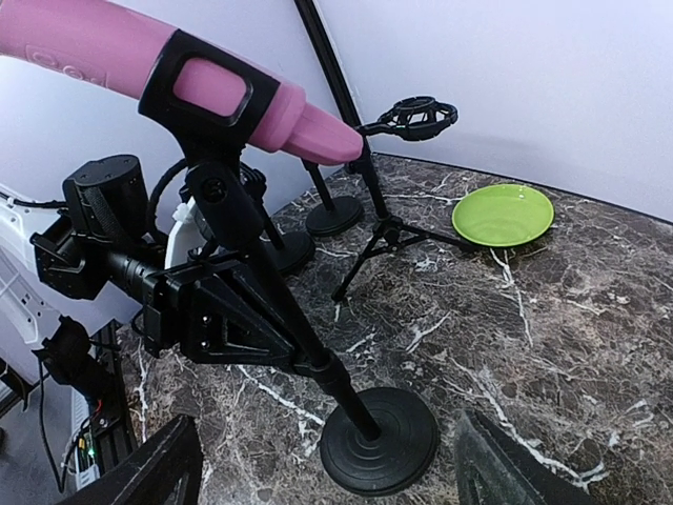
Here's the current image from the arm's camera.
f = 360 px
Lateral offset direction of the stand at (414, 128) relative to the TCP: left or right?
right
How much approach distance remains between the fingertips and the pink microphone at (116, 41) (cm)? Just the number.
6.1
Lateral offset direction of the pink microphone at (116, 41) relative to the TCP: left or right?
left
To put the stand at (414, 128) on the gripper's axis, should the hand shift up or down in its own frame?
up
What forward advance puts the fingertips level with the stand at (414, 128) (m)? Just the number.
0.338
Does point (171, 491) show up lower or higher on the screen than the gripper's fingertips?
lower
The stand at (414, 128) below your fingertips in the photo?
no
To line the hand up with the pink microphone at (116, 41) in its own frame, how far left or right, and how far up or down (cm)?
7.7 to the left / 11.3 up
